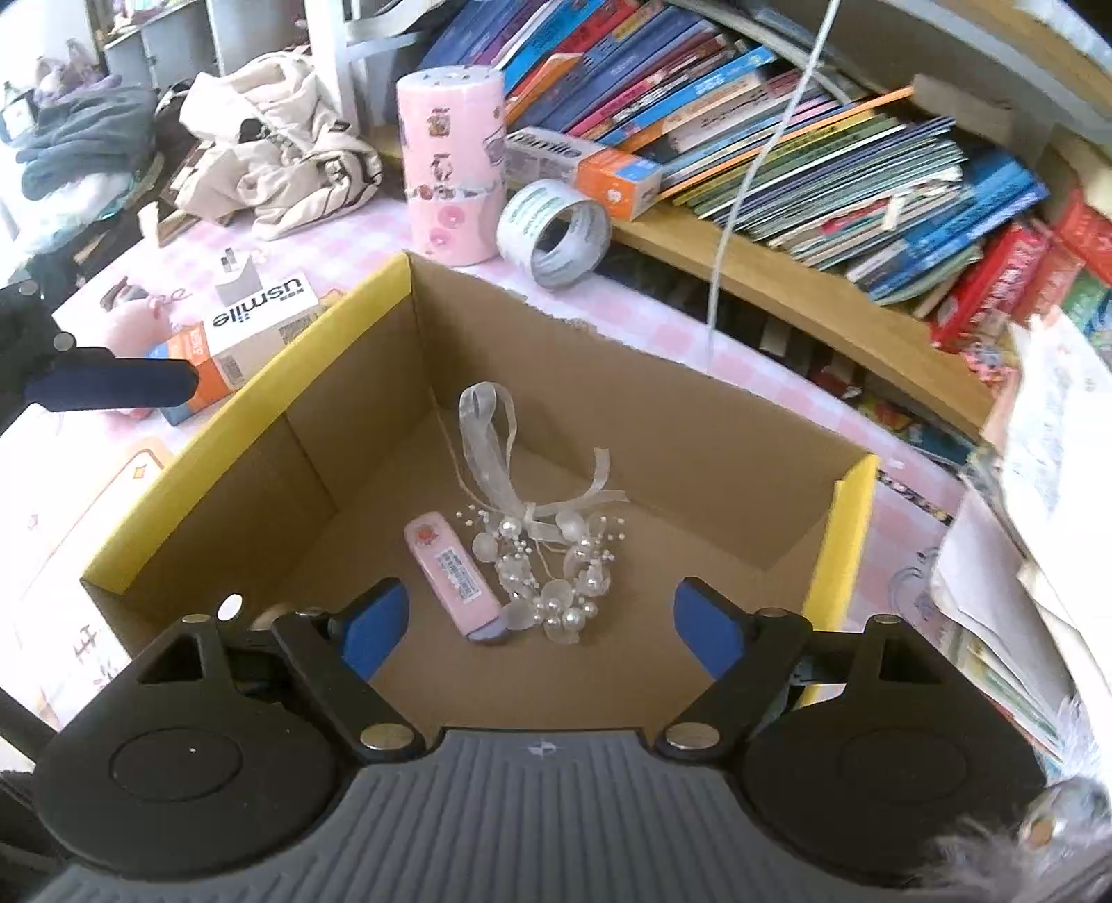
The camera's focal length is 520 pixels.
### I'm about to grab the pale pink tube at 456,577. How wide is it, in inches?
Approx. 1.0 in

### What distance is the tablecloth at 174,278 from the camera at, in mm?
Approx. 436 mm

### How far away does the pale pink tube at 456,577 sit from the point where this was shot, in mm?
Approx. 253 mm

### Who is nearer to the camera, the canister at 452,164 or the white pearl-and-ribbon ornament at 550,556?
The white pearl-and-ribbon ornament

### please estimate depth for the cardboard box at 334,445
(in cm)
Approx. 25.6 cm

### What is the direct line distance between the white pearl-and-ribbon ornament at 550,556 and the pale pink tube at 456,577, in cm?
Approx. 4.9 cm

